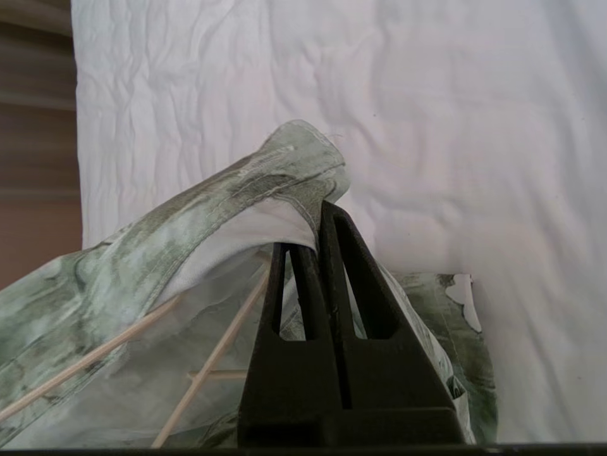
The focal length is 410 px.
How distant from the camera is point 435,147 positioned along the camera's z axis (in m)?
0.262

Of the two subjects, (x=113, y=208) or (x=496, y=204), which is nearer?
(x=496, y=204)

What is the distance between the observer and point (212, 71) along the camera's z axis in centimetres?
43.8

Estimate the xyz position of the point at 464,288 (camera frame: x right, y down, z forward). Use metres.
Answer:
(0.095, 0.036, 0.246)

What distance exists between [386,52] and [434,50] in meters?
0.035

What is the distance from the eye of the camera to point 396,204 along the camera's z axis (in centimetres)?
28.4

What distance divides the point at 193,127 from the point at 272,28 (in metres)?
0.165

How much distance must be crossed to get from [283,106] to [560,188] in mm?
218

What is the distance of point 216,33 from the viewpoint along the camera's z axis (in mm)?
428

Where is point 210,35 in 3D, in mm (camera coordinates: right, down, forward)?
(-102, -208, 437)

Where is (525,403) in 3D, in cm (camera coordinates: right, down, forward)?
(12.4, 9.9, 23.4)

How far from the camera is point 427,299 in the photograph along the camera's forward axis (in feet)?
0.852

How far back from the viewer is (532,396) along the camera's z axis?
0.759 ft

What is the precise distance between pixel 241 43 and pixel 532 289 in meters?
0.325

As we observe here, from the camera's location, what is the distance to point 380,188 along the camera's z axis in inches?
11.42

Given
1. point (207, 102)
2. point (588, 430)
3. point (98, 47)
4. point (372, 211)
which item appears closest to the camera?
point (588, 430)

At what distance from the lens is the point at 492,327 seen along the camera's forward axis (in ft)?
0.806

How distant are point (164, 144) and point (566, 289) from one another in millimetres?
476

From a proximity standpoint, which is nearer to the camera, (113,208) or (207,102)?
(207,102)

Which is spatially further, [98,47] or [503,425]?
[98,47]

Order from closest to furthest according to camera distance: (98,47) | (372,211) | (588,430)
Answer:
(588,430) → (372,211) → (98,47)

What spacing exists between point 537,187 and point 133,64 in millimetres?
564

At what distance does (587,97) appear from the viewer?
0.669 feet
